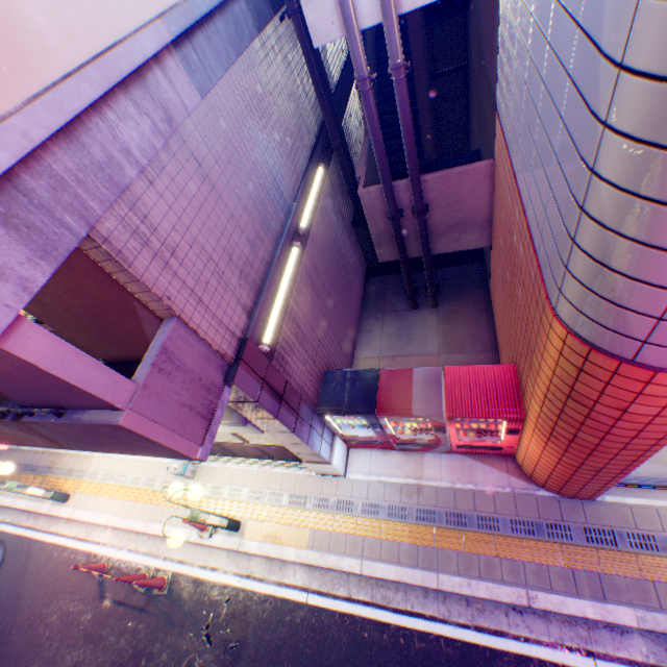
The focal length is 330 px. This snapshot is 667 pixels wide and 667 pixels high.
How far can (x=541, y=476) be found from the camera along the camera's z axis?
18.8 ft

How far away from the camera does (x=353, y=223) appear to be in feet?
31.7

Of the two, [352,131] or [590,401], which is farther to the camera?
[352,131]

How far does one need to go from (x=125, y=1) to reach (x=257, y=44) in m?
2.84

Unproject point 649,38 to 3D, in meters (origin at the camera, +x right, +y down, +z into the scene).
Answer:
(1.40, -1.31, 1.48)

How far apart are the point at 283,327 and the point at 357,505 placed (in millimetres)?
4133

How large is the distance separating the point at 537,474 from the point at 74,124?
762cm

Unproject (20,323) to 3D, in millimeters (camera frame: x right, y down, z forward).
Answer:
(-2148, -68, 2287)

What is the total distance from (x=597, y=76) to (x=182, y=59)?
409 centimetres

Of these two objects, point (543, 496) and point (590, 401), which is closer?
point (590, 401)

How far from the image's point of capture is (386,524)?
656 centimetres

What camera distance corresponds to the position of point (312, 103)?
749cm

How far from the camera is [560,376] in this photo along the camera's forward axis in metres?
3.50

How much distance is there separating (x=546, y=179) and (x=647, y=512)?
5910 mm

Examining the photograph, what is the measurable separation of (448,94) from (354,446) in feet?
38.7

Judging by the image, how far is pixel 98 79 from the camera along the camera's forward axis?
276cm

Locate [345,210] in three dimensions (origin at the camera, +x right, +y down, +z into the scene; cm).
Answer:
(34, -345, 933)

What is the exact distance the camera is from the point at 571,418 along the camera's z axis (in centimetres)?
381

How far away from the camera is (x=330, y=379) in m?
6.45

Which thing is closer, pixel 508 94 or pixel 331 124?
pixel 508 94

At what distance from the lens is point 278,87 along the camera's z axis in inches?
237

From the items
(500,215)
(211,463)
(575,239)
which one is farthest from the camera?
(211,463)

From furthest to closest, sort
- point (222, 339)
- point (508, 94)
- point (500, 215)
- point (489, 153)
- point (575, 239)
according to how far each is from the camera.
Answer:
point (489, 153)
point (500, 215)
point (508, 94)
point (222, 339)
point (575, 239)
